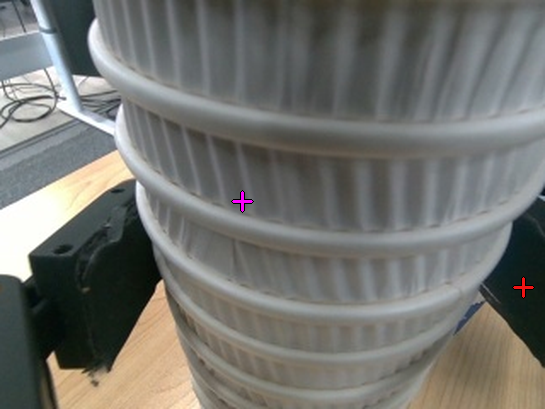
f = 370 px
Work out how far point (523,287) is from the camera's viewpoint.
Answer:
2.8 inches
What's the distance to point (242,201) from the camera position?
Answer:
1.7 inches
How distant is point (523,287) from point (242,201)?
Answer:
2.5 inches
